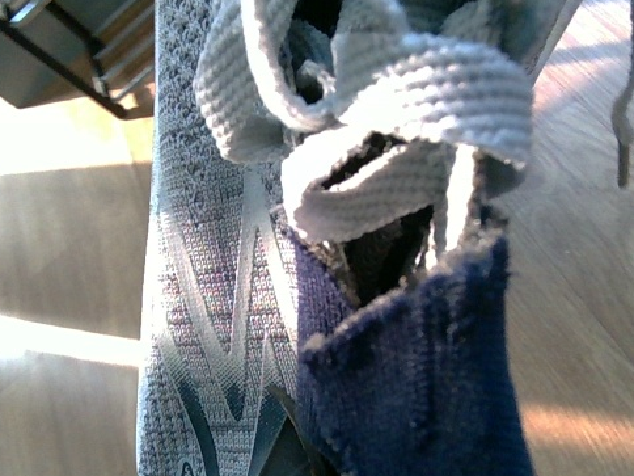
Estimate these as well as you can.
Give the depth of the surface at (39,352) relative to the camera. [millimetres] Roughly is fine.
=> 623
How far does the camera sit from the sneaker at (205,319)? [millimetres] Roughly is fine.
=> 120
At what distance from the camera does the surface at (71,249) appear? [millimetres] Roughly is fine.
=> 679
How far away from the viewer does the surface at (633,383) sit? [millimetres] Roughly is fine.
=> 402
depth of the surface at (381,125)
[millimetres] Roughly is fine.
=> 62
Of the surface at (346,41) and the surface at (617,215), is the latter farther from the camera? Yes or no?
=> yes
